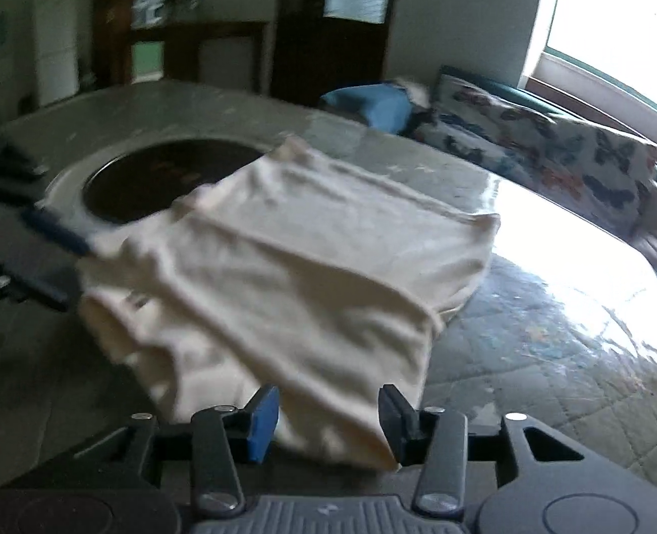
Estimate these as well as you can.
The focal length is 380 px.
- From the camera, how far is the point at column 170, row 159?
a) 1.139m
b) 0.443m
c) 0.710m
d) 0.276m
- b
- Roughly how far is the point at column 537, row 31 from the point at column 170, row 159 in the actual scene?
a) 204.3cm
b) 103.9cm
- a
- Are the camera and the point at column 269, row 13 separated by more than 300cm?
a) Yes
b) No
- b
